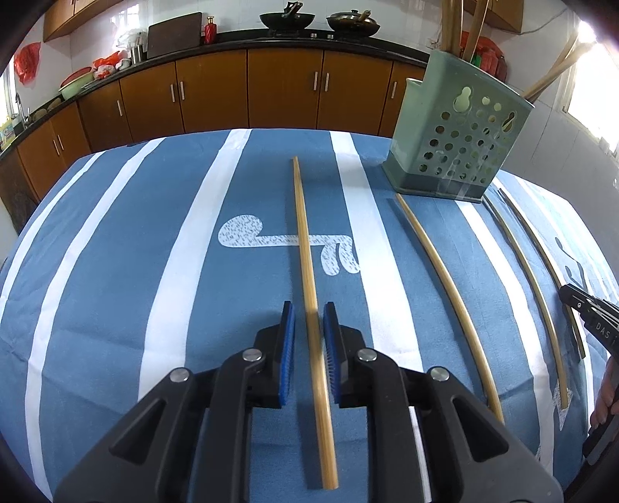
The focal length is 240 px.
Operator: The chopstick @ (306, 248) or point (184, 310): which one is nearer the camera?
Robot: point (184, 310)
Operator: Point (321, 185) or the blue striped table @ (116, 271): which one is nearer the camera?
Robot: blue striped table @ (116, 271)
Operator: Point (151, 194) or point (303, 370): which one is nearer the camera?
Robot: point (303, 370)
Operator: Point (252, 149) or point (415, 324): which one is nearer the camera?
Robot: point (415, 324)
